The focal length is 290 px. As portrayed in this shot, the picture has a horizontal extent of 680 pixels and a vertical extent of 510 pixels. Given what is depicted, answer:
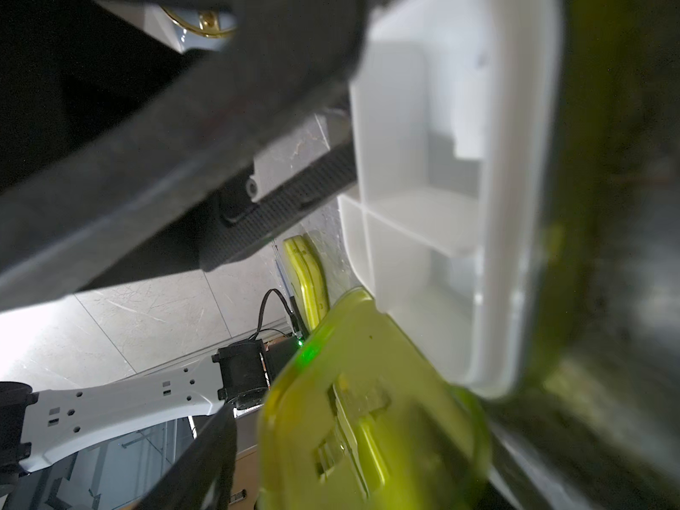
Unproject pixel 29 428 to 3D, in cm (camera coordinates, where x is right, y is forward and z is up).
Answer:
(-32.9, 28.6, -17.1)

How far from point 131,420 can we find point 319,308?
287 millimetres

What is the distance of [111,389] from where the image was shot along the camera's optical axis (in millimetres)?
337

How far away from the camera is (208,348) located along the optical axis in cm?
76.0

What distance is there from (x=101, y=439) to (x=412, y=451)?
419 millimetres

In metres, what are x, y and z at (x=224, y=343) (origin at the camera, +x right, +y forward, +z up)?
(-0.319, 0.771, -0.226)

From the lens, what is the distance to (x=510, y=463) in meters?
0.080

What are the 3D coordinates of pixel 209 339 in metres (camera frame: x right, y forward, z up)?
(-0.350, 0.748, -0.211)

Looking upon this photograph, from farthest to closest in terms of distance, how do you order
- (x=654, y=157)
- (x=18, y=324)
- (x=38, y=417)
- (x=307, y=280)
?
(x=18, y=324)
(x=38, y=417)
(x=307, y=280)
(x=654, y=157)

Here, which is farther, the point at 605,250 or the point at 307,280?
the point at 307,280

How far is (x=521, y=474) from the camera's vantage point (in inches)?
3.05

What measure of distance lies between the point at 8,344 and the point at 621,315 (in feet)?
3.022

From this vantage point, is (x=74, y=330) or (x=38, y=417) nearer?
(x=38, y=417)

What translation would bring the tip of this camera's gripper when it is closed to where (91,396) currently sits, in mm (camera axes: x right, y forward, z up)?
(-291, 229, -106)

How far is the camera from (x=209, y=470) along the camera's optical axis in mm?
70

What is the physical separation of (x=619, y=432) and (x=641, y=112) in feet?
0.160

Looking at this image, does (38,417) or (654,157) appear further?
(38,417)

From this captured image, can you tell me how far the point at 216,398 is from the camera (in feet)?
1.240

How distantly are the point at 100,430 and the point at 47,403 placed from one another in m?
0.062

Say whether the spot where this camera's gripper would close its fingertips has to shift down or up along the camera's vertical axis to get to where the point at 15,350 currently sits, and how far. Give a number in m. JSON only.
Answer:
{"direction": "down", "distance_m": 0.141}

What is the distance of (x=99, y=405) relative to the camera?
0.323m

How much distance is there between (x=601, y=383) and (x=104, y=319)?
2.680 ft

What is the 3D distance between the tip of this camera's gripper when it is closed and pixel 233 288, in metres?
0.667

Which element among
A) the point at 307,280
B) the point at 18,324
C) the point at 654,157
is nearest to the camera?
the point at 654,157

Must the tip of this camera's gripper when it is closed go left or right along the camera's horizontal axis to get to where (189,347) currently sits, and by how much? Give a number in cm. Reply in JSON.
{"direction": "left", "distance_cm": 39.5}

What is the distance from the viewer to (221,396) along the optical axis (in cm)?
38.0

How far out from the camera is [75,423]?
0.999 feet
